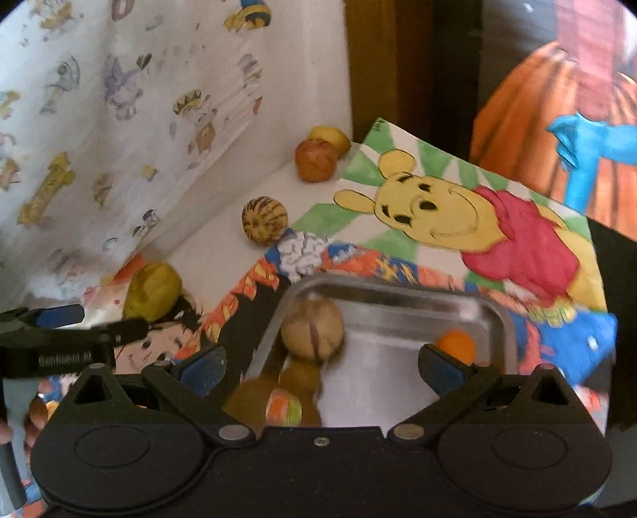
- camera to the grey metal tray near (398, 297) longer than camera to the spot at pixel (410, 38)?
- No.
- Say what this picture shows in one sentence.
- A gripper camera looks down at a metal tray holding a few round, fruit-like items, set on colourful cartoon-print fabrics with more such items nearby.
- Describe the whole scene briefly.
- A metal tray with several brown and orange fruit-like items sits on brightly printed cartoon fabric, with black gripper parts across the foreground. More round and yellow items lie to the left and behind the tray, near a white cloth with small cartoon figures. A sheet with a yellow cartoon bear in a red shirt lies behind the tray, and part of a hand shows at the left edge.
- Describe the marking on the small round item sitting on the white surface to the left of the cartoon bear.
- Dark stripes on a tan background
